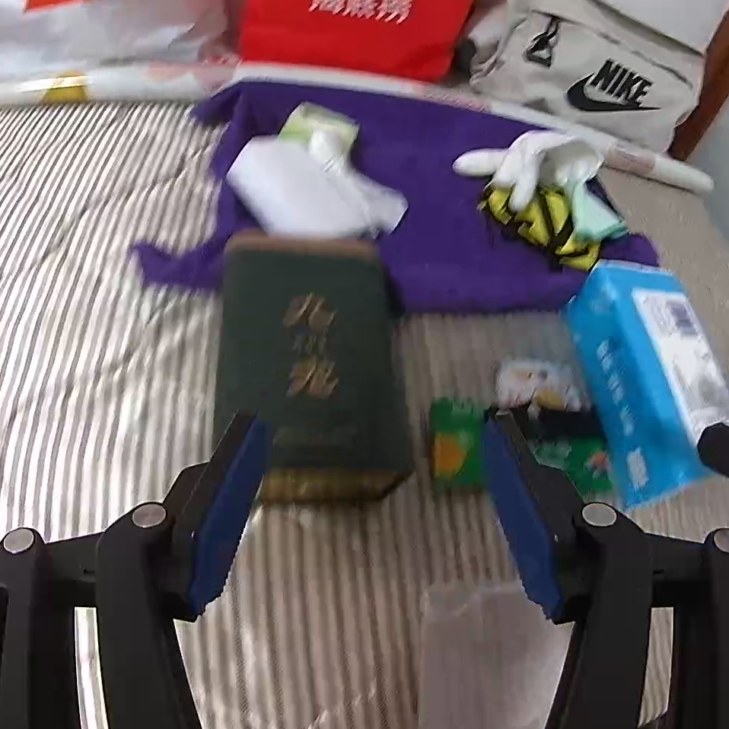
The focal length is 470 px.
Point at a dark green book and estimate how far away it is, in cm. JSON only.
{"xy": [304, 362], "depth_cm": 18.8}
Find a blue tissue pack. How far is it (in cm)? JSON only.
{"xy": [647, 370], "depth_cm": 24.2}
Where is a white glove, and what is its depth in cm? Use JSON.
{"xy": [525, 160], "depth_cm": 32.8}
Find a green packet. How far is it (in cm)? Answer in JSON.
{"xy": [457, 447], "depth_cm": 23.7}
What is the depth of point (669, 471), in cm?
21.1
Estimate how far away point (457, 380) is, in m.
0.277
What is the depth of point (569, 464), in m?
0.251
